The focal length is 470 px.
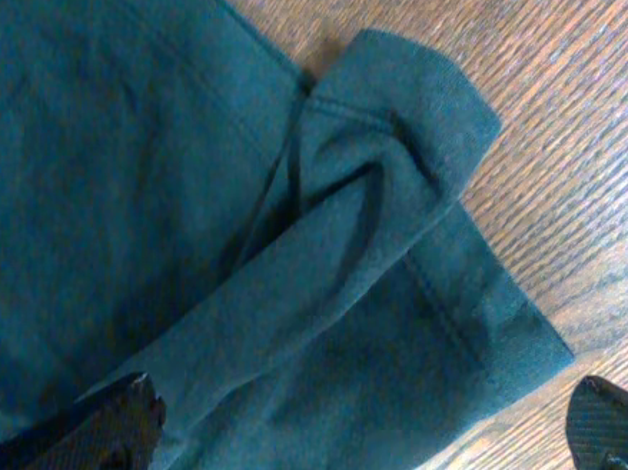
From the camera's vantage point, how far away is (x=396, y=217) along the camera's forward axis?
12.5 cm

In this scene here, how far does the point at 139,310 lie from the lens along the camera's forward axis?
184 mm

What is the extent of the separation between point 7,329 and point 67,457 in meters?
0.169

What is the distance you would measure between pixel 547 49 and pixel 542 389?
0.326ft

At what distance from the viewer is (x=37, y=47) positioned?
0.582 feet

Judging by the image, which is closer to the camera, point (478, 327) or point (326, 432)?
point (478, 327)

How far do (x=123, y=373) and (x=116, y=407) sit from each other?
88 millimetres

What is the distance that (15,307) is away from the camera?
208mm

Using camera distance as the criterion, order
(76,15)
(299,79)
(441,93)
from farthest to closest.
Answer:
(76,15)
(299,79)
(441,93)

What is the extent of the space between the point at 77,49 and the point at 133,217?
2.45 inches

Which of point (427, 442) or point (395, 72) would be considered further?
point (427, 442)

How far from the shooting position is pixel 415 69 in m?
0.122

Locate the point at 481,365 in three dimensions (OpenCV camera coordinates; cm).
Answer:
(5.0, 3.9, 13.5)

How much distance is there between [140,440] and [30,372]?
148 millimetres

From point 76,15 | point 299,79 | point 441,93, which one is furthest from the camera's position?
point 76,15

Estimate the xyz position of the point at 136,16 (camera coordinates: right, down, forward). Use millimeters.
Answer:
(-59, -73, 161)

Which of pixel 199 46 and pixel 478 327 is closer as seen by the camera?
pixel 478 327

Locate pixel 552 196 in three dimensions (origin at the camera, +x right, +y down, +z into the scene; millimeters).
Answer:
(68, -11, 125)

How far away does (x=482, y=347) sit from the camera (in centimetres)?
13.4

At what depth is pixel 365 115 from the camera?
0.125m

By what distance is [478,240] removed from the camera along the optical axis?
5.21 inches

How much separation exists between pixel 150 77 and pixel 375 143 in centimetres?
8.7

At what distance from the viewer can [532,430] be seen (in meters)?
0.138
